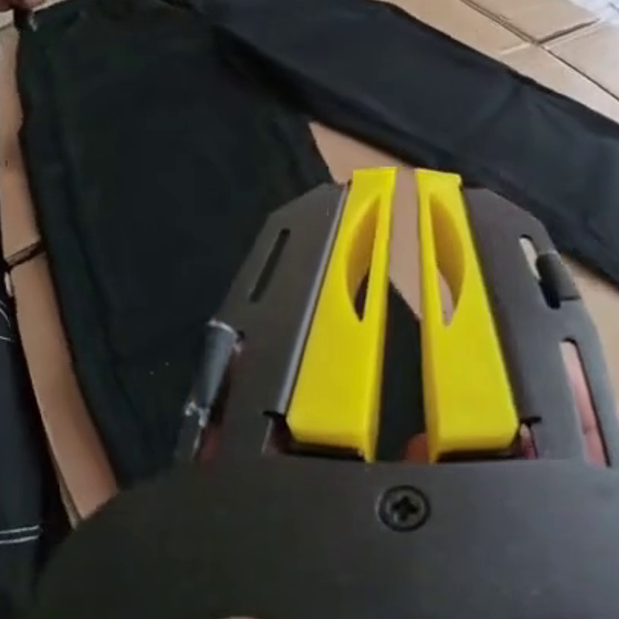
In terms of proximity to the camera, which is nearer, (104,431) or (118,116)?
(104,431)

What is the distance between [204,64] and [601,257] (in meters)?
0.597

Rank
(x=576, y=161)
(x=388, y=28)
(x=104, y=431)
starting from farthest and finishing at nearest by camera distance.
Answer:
(x=388, y=28) → (x=576, y=161) → (x=104, y=431)

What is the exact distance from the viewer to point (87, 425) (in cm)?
37.0

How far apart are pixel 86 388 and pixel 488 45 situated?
79.3cm

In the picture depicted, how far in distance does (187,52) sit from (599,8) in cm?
110.9

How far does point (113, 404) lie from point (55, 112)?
432 millimetres

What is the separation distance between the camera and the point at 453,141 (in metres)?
0.488

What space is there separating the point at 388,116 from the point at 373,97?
0.047 m

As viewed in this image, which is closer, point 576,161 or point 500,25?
point 576,161

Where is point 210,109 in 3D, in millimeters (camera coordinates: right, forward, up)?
(-139, 518, 251)

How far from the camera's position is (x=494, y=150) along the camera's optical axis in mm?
485

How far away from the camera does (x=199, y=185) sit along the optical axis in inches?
18.46

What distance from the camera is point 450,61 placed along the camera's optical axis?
58.1cm

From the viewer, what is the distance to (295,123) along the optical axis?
50.4cm

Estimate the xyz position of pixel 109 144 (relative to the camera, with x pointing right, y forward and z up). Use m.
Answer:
(-0.266, 0.501, 0.191)

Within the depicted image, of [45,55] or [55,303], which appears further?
[45,55]

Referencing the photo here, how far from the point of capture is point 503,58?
0.599 metres

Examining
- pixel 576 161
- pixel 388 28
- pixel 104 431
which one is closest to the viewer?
pixel 104 431

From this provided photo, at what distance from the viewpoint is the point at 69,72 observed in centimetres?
56.7

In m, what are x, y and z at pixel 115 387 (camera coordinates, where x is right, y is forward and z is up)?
(-0.174, 0.378, -0.077)

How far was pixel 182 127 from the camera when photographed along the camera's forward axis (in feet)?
1.666

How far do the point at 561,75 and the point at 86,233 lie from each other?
2.549 feet
